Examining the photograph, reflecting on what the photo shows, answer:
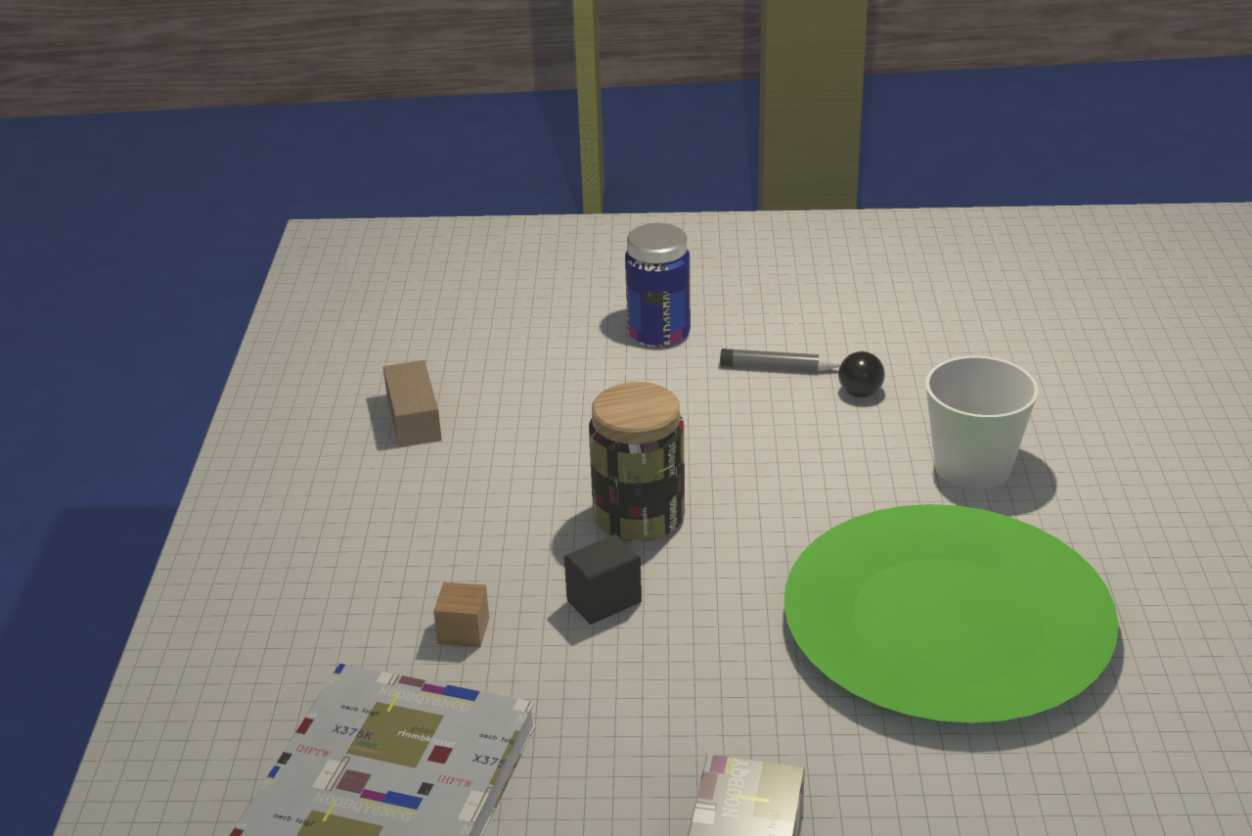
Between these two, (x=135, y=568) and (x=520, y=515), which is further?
(x=135, y=568)

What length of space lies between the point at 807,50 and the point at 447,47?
1.202 meters

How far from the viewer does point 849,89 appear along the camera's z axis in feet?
8.561

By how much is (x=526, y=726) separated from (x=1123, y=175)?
237.9cm

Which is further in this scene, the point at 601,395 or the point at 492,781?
the point at 601,395

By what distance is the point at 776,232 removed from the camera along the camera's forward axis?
1788 mm

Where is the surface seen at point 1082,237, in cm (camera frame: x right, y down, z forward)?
(47.7, -18.9, 176.0)

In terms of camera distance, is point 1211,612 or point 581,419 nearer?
point 1211,612

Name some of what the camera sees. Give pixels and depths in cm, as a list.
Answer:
- block [603, 579]: 126.6 cm
- ball [861, 374]: 150.0 cm

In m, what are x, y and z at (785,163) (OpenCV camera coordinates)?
(0.255, -0.405, 2.683)

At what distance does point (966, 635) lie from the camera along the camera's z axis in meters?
1.256

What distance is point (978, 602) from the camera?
1.287 metres

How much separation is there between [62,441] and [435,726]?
1.612 m

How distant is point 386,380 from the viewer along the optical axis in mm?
1511

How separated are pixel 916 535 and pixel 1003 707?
20.0 cm

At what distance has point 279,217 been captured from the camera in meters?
3.177

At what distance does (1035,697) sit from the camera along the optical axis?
1187mm

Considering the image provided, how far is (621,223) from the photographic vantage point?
1.814 m
